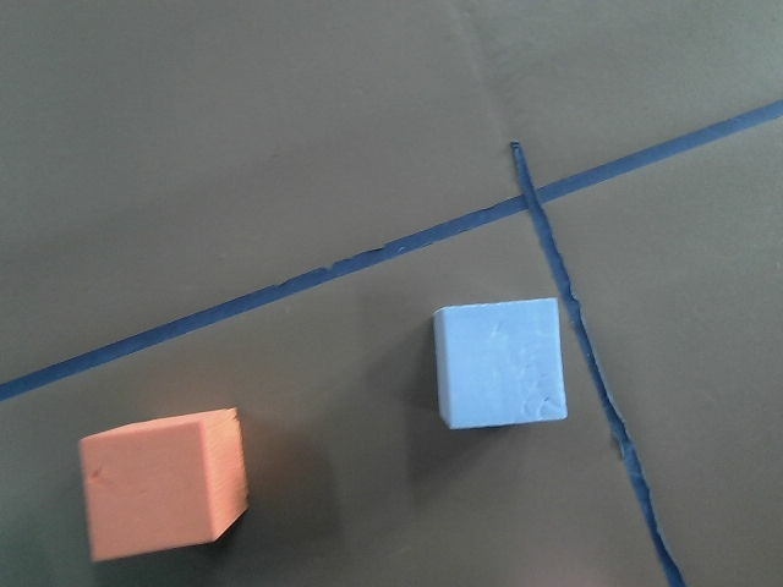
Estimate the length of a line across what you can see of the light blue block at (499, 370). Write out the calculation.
Actual size ≈ 6.1 cm
Edge pixels: (494, 304), (504, 424)
Apparent size = √((504 − 494)² + (424 − 304)²) = 120 px
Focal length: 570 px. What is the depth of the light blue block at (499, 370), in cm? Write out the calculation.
Depth = focal length × actual size ÷ apparent size = 570 × 6.1 ÷ 120 = 29.0 cm
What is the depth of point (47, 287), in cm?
34.9
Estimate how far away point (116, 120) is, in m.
0.356
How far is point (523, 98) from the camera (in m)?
0.360
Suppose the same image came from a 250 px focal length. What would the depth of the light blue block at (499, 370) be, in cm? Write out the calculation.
Depth = focal length × actual size ÷ apparent size = 250 × 6.1 ÷ 120 = 12.7 cm
